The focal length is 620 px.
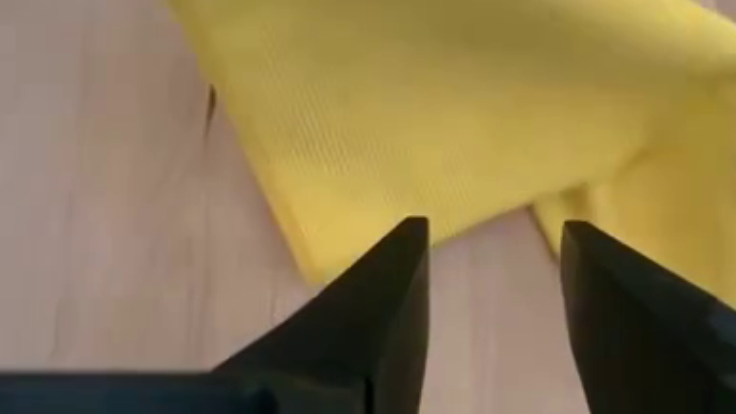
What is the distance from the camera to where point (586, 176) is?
23.4 centimetres

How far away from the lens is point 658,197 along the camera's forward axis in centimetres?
23.2

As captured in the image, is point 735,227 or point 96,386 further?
point 735,227

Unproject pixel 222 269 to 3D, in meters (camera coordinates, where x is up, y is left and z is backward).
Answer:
(-0.021, 0.050, -0.227)

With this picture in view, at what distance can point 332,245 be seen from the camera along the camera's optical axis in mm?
222

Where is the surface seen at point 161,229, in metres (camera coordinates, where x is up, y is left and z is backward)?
(-0.007, 0.070, -0.225)

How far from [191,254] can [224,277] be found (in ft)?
0.045

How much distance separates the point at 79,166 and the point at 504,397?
0.175 metres

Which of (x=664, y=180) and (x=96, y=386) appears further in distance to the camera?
(x=664, y=180)

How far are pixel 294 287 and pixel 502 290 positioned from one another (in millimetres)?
81

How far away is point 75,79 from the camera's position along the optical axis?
22.6cm

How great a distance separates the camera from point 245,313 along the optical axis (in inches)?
8.91

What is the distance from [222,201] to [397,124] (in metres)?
0.071

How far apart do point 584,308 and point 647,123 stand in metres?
0.146

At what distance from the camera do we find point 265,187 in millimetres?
214

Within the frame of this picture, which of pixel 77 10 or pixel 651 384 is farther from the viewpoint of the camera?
pixel 77 10

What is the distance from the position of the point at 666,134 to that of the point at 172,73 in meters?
0.184

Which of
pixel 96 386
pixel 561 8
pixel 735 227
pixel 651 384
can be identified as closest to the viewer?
pixel 96 386

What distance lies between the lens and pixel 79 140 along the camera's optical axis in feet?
0.733

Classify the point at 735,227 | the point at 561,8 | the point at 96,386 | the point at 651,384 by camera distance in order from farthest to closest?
the point at 735,227, the point at 561,8, the point at 651,384, the point at 96,386

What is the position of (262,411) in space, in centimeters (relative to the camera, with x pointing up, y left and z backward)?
(-1.3, 0.7, -4.2)

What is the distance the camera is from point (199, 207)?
22.8cm

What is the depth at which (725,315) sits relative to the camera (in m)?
0.067
